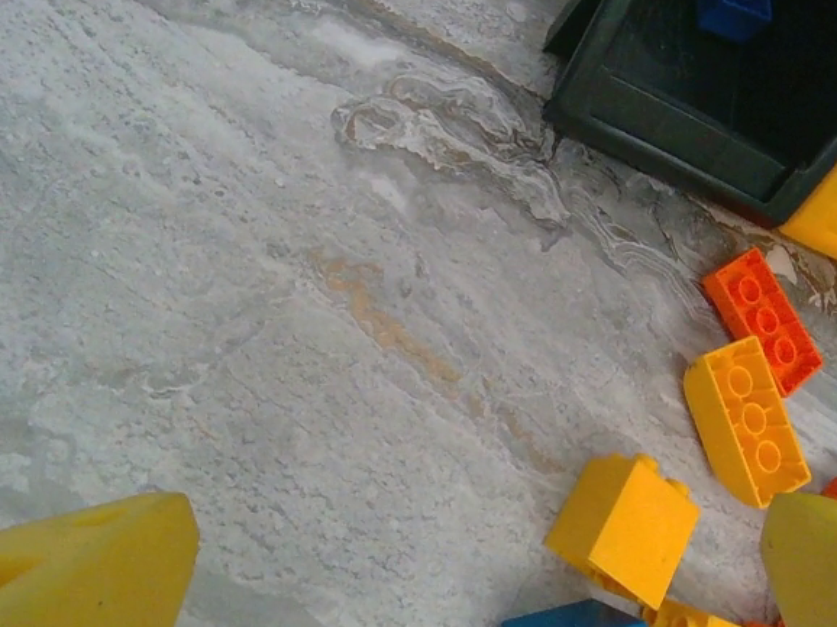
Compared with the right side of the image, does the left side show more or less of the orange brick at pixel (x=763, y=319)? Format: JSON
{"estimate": "less"}
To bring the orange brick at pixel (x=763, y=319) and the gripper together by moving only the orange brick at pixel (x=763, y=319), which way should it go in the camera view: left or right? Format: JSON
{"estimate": "left"}
